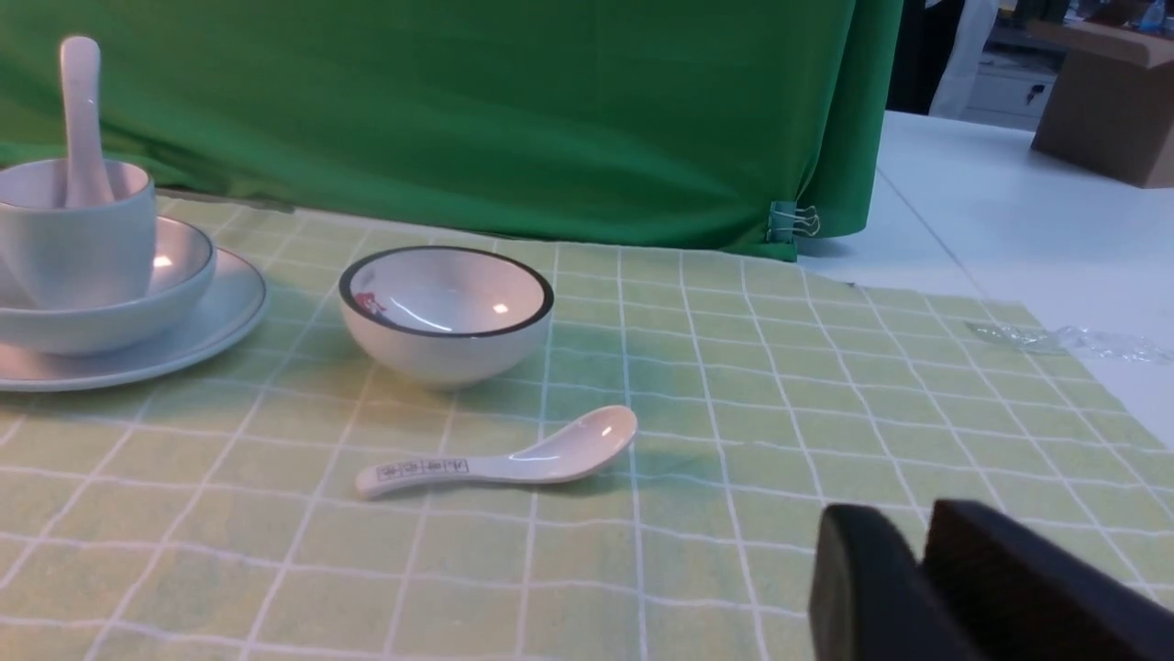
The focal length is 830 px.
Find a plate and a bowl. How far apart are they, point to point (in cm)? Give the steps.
Plate: pixel (226, 315), depth ≈ 44.6 cm
Bowl: pixel (446, 306), depth ≈ 45.6 cm
Offset in the image plane ≈ 11.5 cm
Depth offset = 45.6 − 44.6 = 1.0 cm
Total distance = √(offset in the image plane² + depth offset²) = √(11.5² + 1.0²) = 11.5 cm
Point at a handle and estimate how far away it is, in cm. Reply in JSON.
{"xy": [87, 182], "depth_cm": 40.4}
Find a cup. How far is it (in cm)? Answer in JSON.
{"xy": [75, 251], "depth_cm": 39.4}
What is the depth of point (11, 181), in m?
0.40
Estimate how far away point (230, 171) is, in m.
0.62
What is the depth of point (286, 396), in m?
0.40
